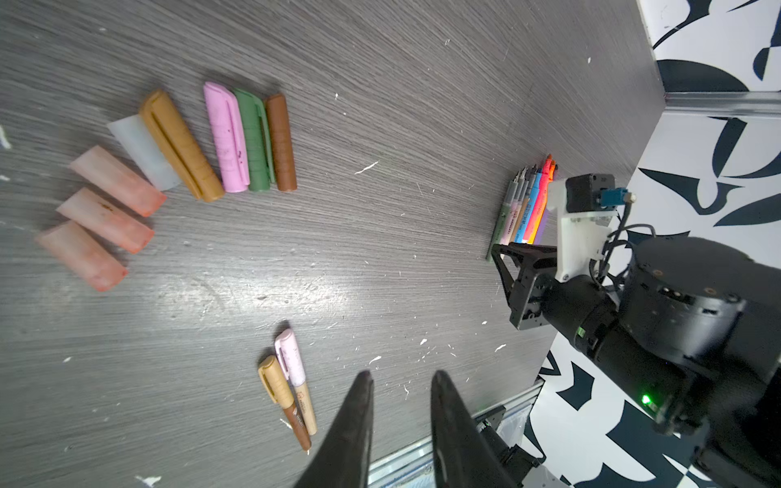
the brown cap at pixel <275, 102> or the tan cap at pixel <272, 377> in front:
The brown cap.
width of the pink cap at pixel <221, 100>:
2 centimeters.
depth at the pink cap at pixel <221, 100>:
15 centimeters.
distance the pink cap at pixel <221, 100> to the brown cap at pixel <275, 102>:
3 centimeters.
